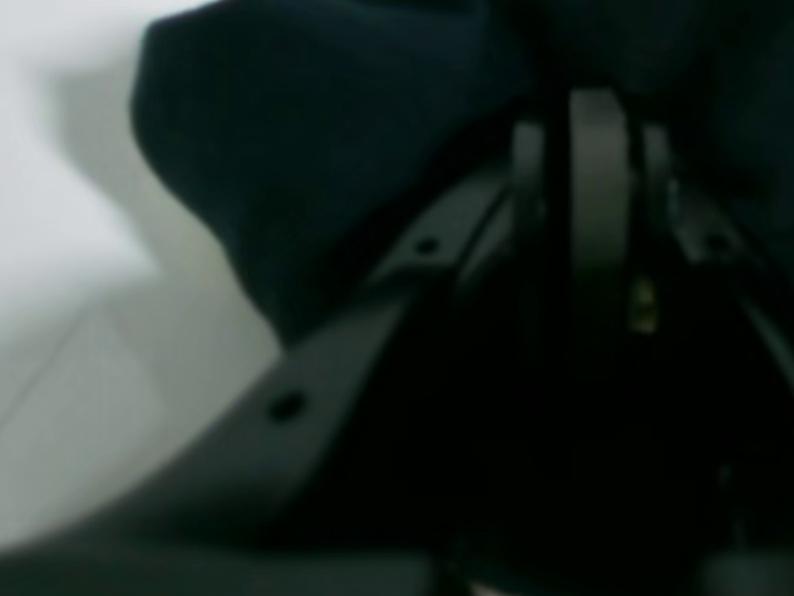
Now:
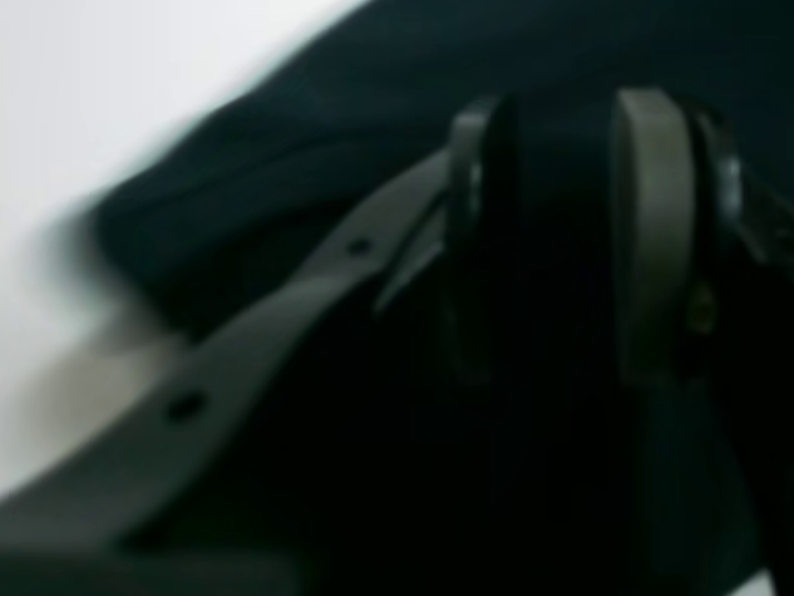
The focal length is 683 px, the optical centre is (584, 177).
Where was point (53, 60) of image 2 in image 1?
out of view
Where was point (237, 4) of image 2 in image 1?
out of view
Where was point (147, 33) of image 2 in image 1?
out of view
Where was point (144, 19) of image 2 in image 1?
out of view
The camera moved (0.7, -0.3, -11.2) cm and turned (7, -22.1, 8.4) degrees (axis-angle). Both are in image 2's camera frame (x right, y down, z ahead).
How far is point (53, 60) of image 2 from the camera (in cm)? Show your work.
Same point in image 1: out of view, so can't triangulate
Depth by eye ≈ 24.2 cm
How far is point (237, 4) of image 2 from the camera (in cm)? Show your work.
Same point in image 1: out of view, so can't triangulate
Depth by eye ≈ 24.7 cm
